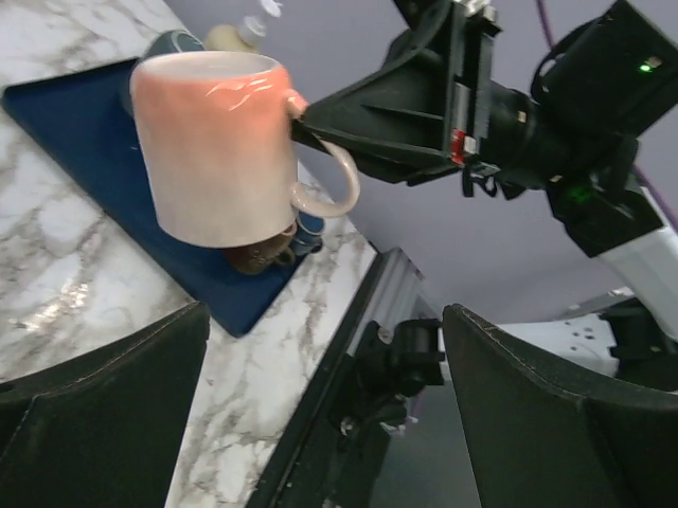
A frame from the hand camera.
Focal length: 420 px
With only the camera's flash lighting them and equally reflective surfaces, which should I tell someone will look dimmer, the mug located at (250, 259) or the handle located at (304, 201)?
the mug

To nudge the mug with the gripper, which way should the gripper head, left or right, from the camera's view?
left

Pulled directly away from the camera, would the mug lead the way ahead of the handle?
yes

